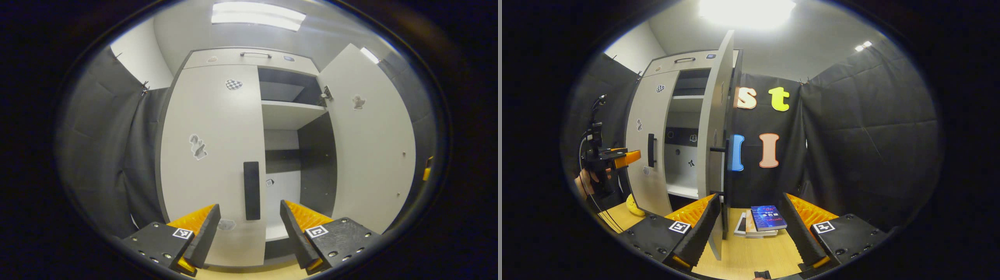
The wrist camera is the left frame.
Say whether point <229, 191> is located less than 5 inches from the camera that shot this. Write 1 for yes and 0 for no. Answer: 0
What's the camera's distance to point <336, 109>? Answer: 11.9 inches
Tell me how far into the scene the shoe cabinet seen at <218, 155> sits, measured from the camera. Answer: 11.0 inches
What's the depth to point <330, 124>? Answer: 13.7 inches
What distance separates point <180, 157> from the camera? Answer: 10.7 inches
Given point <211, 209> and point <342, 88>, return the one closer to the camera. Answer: point <211, 209>
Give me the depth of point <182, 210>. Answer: 9.5 inches
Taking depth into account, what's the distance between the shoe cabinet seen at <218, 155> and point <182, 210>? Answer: 7.6 inches
